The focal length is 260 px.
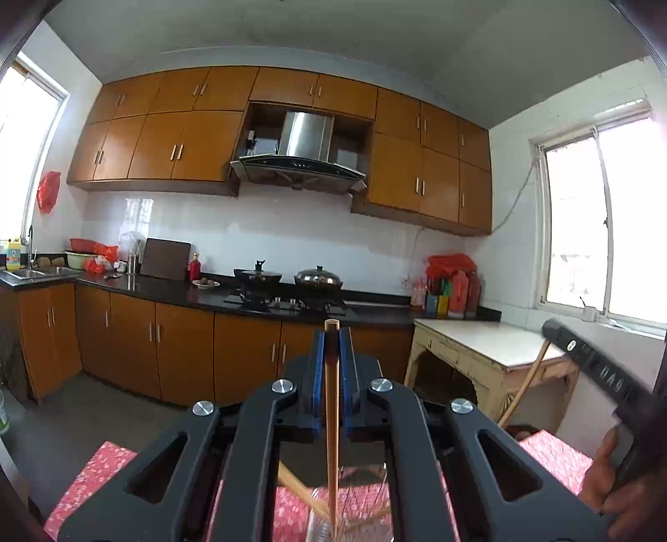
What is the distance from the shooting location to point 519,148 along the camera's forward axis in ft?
4.59

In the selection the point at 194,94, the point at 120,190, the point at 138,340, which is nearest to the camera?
the point at 138,340

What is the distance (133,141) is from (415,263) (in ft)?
7.76

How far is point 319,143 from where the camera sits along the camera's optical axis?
1532 mm

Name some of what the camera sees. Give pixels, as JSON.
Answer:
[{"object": "wire basket", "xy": [359, 513]}, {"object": "red floral tabletop", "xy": [96, 475]}]

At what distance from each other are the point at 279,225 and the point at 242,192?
38.0 centimetres

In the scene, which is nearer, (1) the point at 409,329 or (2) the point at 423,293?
(1) the point at 409,329

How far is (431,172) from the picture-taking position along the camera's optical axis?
1.62 meters

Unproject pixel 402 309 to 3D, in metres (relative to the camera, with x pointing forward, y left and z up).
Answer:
(1.822, -0.511, -0.284)

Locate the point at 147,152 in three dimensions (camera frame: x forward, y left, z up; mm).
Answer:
(1257, 1246, 797)

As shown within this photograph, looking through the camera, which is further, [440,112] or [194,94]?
[440,112]

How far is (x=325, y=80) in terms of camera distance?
1446mm

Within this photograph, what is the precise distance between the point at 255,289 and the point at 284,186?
2.639ft

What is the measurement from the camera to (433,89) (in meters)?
1.60

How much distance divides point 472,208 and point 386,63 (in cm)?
130.5

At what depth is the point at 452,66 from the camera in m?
1.29

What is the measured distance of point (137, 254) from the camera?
1555 mm

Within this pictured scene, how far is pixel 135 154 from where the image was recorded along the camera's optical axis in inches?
48.73
